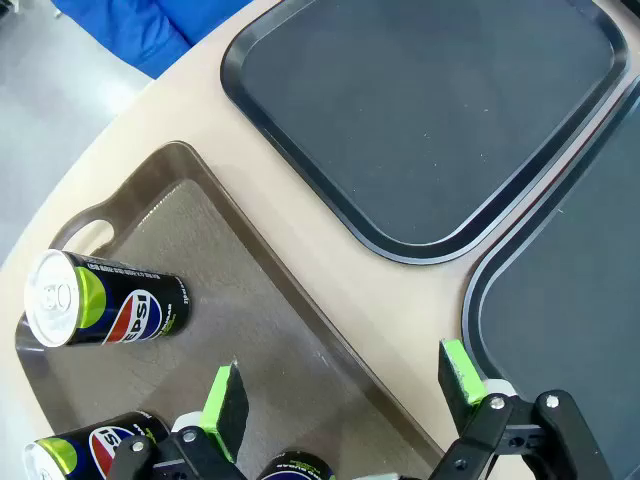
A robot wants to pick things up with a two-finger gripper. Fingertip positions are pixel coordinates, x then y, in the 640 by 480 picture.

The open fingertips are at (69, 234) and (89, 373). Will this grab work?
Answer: Yes

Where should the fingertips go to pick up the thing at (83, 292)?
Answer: [[87, 238], [89, 361]]

